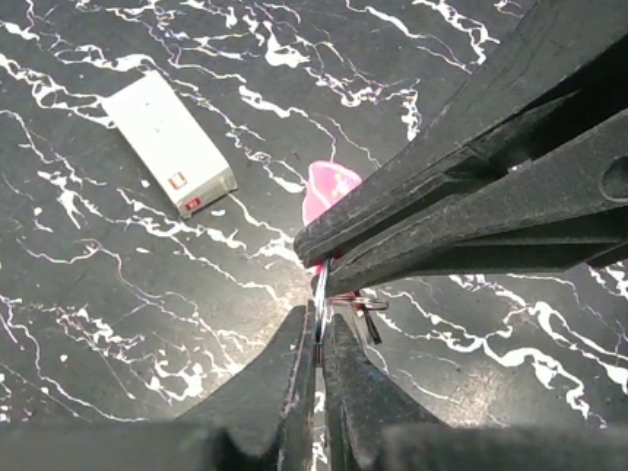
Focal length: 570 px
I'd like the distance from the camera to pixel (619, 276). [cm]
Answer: 48.0 centimeters
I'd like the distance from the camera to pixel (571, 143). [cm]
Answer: 11.2 centimeters
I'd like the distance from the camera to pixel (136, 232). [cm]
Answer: 47.5 centimeters
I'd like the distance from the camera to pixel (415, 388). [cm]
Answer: 44.5 centimeters
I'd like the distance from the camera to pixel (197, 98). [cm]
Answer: 51.5 centimeters
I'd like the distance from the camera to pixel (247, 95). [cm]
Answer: 51.9 centimeters
